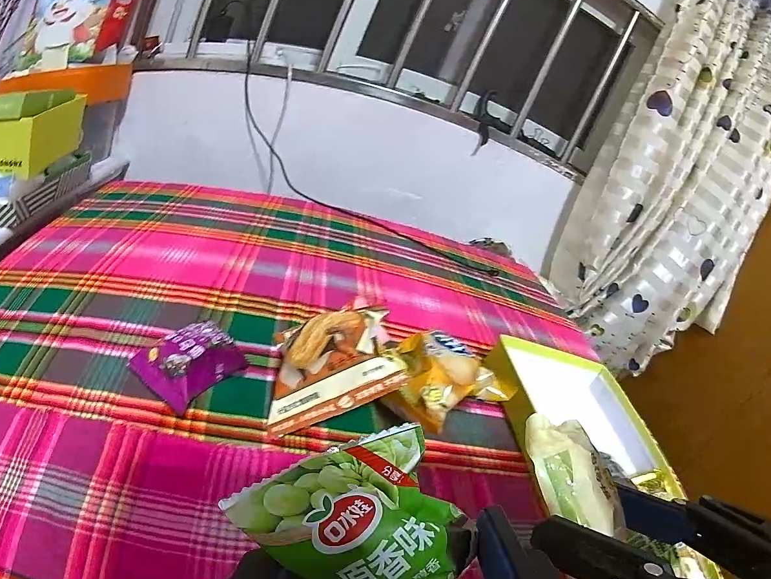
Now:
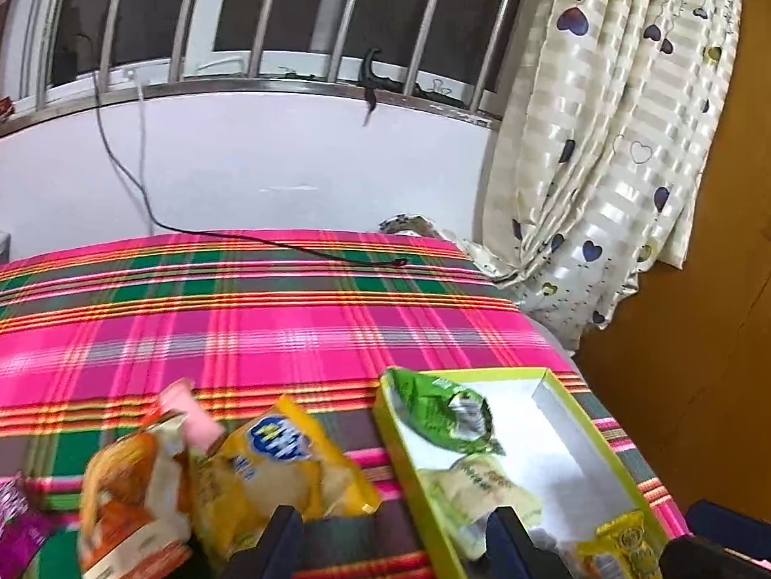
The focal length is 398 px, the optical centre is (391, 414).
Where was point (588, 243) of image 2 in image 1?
[637, 296]
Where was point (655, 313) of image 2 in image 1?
[684, 370]
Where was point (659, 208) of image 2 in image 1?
[703, 277]
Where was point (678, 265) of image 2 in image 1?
[712, 330]
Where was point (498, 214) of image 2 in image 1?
[567, 256]
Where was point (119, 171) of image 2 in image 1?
[254, 135]
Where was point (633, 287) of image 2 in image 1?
[669, 344]
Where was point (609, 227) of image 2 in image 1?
[658, 285]
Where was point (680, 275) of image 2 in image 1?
[711, 341]
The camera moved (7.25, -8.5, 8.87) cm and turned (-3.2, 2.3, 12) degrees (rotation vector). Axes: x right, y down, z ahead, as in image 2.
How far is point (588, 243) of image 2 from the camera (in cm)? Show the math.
In image 1: (637, 296)
Lens distortion: too large to triangulate
Depth by eye ≈ 73.6 cm
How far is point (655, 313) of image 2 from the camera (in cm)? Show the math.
In image 1: (684, 370)
Lens distortion: too large to triangulate
Depth by eye ≈ 81.8 cm
